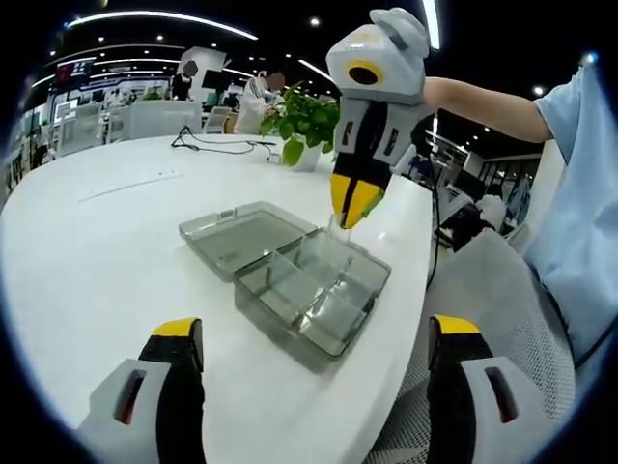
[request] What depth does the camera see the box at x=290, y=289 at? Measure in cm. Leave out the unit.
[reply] 23.0
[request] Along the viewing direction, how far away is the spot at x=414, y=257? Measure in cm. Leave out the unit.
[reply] 40.1
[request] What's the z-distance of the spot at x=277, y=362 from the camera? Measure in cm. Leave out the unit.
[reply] 15.1
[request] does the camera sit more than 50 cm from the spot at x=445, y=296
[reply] nope
